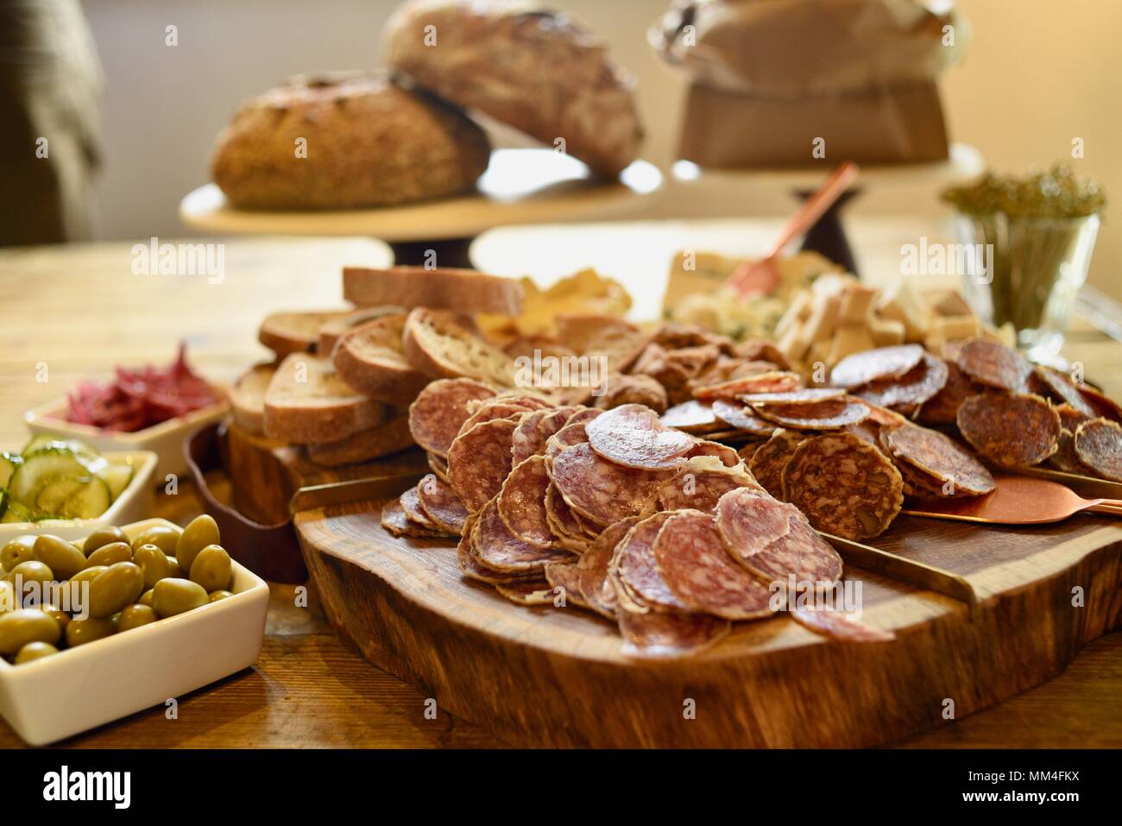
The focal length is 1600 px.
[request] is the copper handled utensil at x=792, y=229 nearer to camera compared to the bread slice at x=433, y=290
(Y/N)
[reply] N.
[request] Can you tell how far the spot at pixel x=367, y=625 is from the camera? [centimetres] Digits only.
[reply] 82.2
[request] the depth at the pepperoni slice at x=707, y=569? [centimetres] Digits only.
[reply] 75.4
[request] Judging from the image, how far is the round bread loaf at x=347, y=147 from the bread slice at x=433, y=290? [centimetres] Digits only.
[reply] 25.2
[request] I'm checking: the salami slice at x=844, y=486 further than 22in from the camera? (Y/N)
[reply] Y.
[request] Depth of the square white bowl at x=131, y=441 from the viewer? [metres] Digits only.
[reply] 1.004
